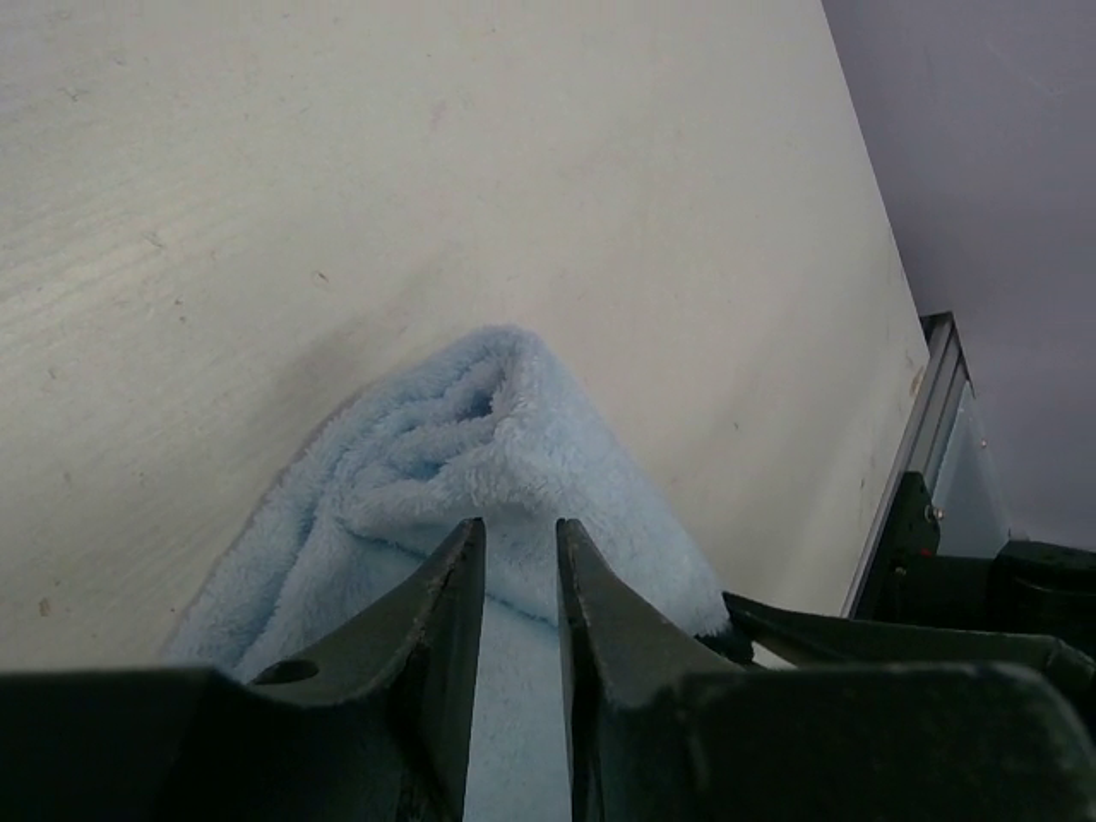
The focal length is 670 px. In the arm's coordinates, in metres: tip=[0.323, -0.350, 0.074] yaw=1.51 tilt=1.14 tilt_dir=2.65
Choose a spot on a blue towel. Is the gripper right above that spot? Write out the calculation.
Blue towel: pixel (485, 432)
Where the gripper would land: (436, 522)
Offset right in the picture ~ 0.006 m
Offset up in the picture ~ 0.023 m
Picture right, in the arm's axes = (cos(yaw), sin(yaw)) = (cos(1.51), sin(1.51)) = (0.061, 0.998)
Picture up, in the arm's axes = (-sin(yaw), cos(yaw)) = (-0.998, 0.061)
Move = offset right * picture right + offset up * picture up = 0.006 * (0.061, 0.998) + 0.023 * (-0.998, 0.061) = (-0.023, 0.007) m
Target = tip + move = (0.323, -0.350) + (-0.023, 0.007) = (0.300, -0.343) m
Length of the move = sqrt((-0.023)**2 + 0.007**2) = 0.024 m
Lined up (within 0.02 m)? 0.024 >= 0.02, so no
